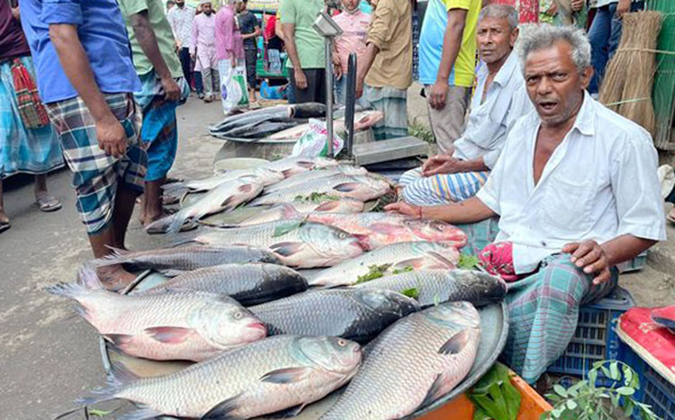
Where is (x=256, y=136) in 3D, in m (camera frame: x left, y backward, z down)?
(0.73, -4.98, -0.66)

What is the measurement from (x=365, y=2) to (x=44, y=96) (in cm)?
628

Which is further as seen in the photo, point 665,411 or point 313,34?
point 313,34

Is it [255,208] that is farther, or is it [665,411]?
[255,208]

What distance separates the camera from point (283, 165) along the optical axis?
4059mm

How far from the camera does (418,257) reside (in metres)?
2.48

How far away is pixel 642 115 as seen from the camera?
4.82 m

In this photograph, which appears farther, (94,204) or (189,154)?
(189,154)

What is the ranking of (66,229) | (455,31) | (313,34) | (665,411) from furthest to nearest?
(313,34) > (66,229) > (455,31) > (665,411)

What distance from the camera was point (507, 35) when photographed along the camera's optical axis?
353 cm

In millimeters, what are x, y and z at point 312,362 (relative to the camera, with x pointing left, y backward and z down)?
(77, -1714, 475)

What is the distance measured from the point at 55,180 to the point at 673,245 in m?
6.82

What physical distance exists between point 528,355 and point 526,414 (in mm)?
338

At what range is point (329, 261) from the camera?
2637 mm

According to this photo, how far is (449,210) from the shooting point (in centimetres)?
311

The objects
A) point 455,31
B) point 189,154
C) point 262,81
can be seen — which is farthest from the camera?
point 262,81

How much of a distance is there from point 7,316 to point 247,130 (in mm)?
2378

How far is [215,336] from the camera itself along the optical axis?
6.09 feet

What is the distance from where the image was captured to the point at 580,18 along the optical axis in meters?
6.38

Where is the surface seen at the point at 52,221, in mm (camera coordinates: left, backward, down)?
(2903, -5629, 119)

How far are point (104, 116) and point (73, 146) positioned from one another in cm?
28

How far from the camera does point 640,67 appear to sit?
4.71 m

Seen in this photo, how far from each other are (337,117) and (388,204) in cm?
207
